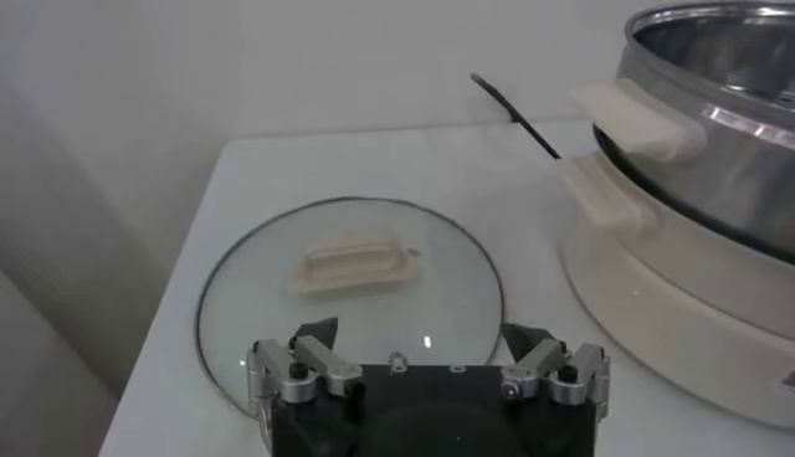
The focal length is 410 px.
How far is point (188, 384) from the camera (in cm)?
31.5
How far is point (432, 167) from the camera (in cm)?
54.2
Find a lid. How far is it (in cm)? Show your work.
Pixel: (368, 262)
Endpoints: (195, 324), (492, 264)
Apparent size = √((492 - 195)² + (324 - 264)²) = 303 px
True size ≈ 27.8 cm
Distance = focal length · true size / apparent size = 410 · 27.8 / 303 = 37.6 cm
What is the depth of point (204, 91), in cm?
55.0
